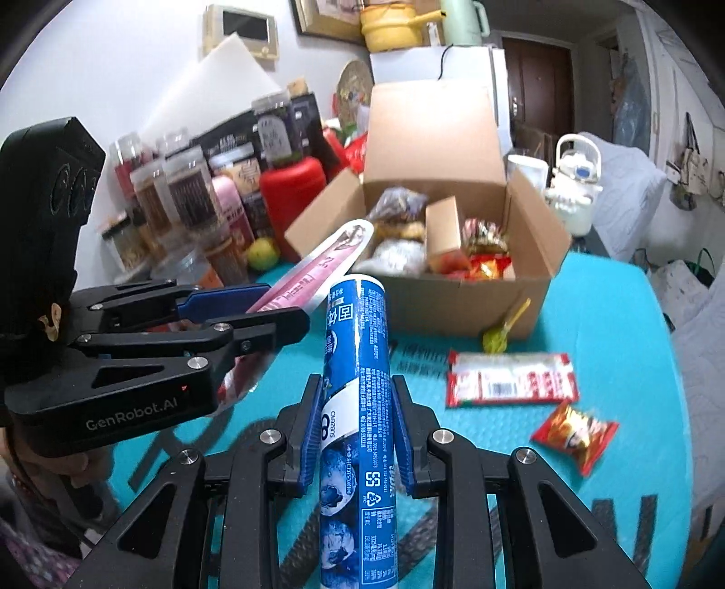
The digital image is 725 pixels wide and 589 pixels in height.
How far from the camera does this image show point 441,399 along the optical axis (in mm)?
234

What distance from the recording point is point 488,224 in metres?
0.340

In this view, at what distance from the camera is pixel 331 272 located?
0.503ft

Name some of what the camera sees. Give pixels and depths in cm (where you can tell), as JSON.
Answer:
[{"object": "blue cylindrical tube", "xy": [356, 407], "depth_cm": 9.4}, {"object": "red-white snack packet", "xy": [512, 378], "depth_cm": 22.4}, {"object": "green lollipop", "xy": [498, 335], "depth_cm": 24.3}, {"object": "box", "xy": [471, 303], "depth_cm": 23.9}, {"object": "small red-orange packet", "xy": [576, 430], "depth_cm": 15.2}, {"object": "teal table", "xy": [625, 354]}]

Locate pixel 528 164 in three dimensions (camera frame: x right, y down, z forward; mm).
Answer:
(302, -255, 376)

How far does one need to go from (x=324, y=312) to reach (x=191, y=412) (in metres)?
0.276

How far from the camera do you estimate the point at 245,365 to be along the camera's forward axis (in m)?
0.126

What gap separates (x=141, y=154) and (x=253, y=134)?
19.8 cm

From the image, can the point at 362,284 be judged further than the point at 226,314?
No

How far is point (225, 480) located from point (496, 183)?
45.9 centimetres

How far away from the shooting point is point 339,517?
0.074 m

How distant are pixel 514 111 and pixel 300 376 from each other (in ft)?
13.098

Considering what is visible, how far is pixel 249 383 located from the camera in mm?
129

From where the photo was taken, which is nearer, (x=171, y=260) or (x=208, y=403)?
(x=208, y=403)

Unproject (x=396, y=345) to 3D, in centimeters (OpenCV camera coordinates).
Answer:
(4.2, 3.8, 29.1)

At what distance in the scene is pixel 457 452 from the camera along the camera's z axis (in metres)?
0.070

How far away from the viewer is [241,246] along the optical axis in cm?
43.4

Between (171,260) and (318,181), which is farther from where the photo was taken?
(318,181)
